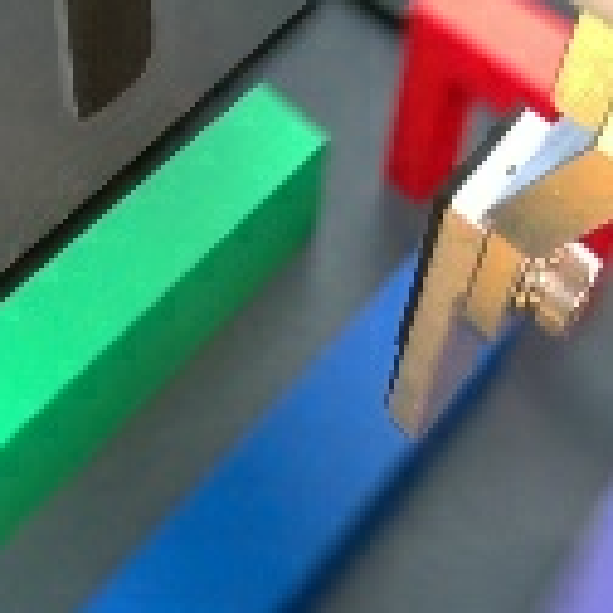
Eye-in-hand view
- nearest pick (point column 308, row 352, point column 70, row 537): Point column 70, row 537.
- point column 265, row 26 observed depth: 0.380 m.
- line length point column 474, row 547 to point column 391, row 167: 0.135 m.
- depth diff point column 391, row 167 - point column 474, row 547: 0.080 m.
